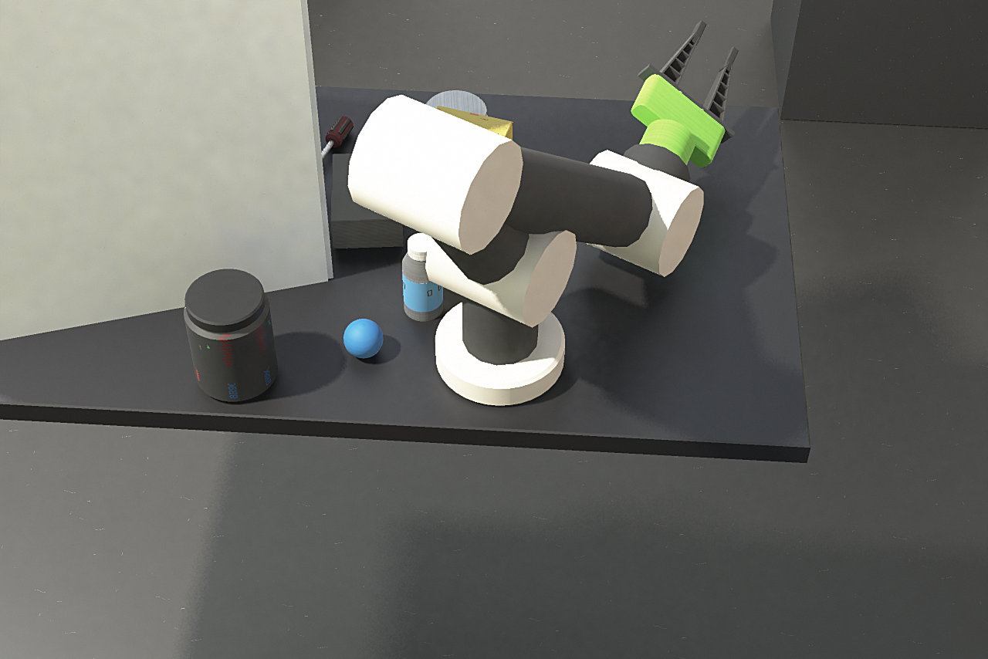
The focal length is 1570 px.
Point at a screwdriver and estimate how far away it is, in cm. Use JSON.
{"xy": [337, 133], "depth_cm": 193.7}
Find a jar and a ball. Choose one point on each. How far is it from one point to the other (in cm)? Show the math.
Jar: pixel (230, 335), depth ≈ 159.0 cm
Ball: pixel (363, 338), depth ≈ 168.0 cm
Difference across the image ≈ 12.7 cm
Depth difference = 168.0 - 159.0 = 9.0 cm
Total distance = √(difference across the image² + depth difference²) = √(12.7² + 9.0²) = 15.6 cm
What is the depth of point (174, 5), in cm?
147.9
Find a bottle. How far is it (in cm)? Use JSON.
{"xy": [417, 283], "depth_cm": 170.6}
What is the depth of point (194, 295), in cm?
160.4
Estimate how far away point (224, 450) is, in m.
2.72
